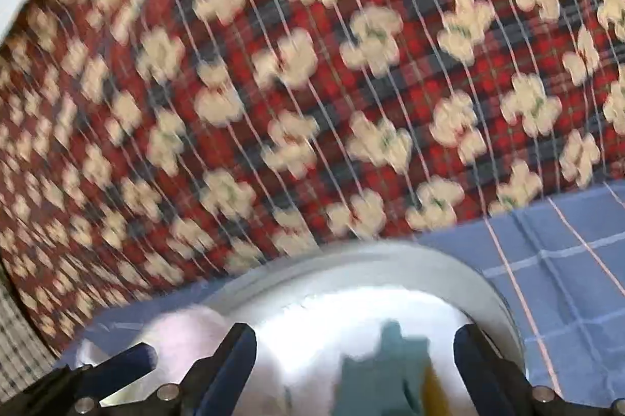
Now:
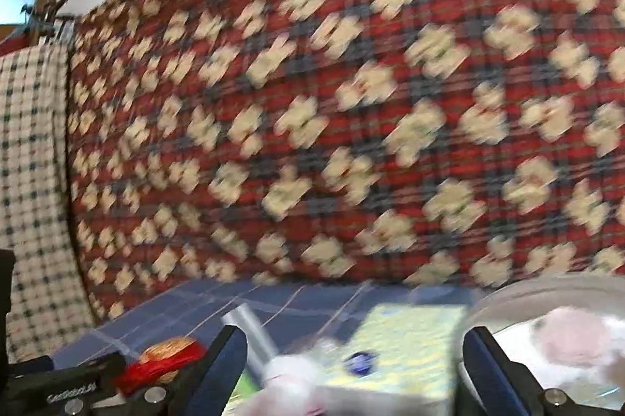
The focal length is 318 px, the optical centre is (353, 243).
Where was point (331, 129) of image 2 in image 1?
[115, 165]
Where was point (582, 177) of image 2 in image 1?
[354, 112]
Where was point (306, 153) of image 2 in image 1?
[109, 190]
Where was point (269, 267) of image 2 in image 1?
[137, 287]
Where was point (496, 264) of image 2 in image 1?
[297, 234]
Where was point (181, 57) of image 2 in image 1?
[24, 140]
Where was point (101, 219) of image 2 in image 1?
[32, 282]
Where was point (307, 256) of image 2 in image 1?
[151, 272]
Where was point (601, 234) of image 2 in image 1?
[410, 168]
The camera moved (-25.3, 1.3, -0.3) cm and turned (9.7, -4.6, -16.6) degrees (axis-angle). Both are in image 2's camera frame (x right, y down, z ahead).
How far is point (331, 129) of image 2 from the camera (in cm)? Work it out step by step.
Same point in image 1: (115, 165)
Lens distortion: too large to triangulate
Estimated depth ≈ 41.0 cm
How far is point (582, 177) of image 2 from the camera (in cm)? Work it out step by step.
Same point in image 1: (354, 112)
Lens distortion: too large to triangulate
Estimated depth ≈ 34.7 cm
